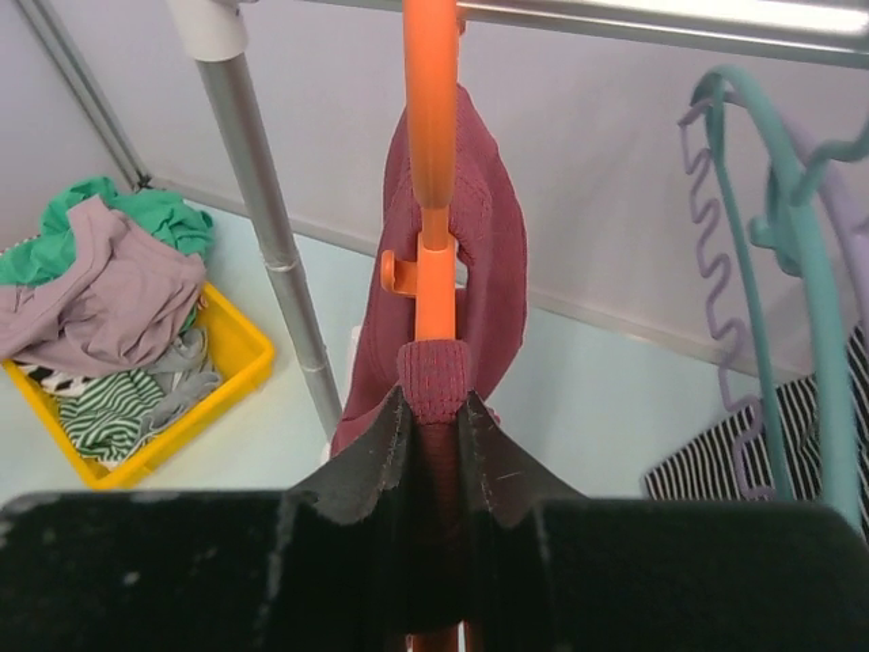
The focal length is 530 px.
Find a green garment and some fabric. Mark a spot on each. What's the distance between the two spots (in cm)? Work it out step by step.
Green garment: at (41, 258), depth ≈ 67.0 cm
Fabric: at (101, 319), depth ≈ 65.0 cm
Offset in the image plane ≈ 12.0 cm
Depth offset = 67.0 - 65.0 = 2.0 cm
Distance = sqrt(offset in the image plane^2 + depth offset^2) = sqrt(12.0^2 + 2.0^2) = 12.2 cm
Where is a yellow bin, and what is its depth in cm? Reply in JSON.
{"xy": [239, 349], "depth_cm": 72.0}
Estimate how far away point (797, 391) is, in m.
0.602
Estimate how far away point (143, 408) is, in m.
0.613
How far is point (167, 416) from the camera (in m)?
0.603
